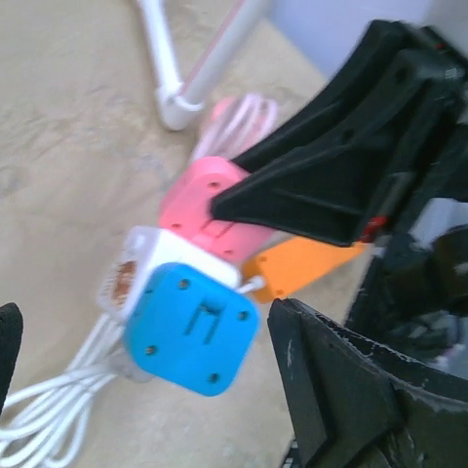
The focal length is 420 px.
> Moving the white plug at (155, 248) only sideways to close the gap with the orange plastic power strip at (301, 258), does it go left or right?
Right.
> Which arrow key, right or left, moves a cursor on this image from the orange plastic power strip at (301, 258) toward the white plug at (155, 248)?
Left.
